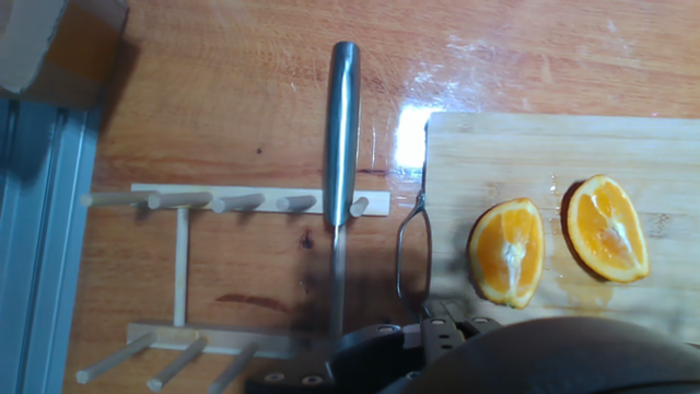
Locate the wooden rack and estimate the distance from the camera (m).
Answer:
(182, 273), 0.418 m

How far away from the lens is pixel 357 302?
0.413 metres

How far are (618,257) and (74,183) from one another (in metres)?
0.439

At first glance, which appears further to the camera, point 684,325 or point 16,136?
point 16,136

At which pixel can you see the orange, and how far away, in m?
[509,254], 0.355 m

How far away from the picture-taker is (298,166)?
41.5cm

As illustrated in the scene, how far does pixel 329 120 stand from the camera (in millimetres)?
373

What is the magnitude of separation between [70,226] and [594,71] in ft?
1.499

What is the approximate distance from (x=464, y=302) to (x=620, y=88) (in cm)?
21.2

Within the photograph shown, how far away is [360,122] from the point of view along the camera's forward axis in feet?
1.350

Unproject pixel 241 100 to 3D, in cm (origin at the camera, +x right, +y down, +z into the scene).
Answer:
(-9.8, -8.3, 41.8)

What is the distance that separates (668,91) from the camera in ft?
1.296

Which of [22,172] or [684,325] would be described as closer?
[684,325]

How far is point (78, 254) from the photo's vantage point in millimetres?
430

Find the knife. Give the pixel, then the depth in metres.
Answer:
[340, 142], 0.370 metres

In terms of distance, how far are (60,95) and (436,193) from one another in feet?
0.986

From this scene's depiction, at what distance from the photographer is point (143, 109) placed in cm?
42.4

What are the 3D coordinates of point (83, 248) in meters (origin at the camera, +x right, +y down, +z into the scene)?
(-0.236, 0.043, 0.429)

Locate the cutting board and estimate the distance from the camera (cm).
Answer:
(525, 148), 38.6 cm

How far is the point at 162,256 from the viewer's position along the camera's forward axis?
42.4 cm
